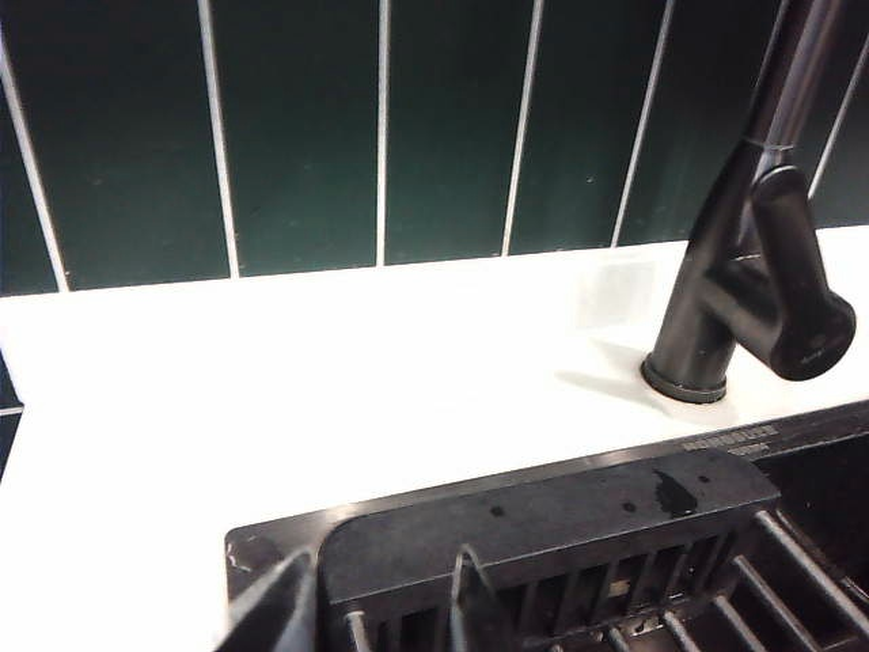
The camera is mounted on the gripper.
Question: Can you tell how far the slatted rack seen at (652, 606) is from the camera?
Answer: 0.305 m.

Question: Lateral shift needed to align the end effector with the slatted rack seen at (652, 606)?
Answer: Right: 0.109 m.

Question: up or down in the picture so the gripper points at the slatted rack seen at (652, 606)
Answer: Down.

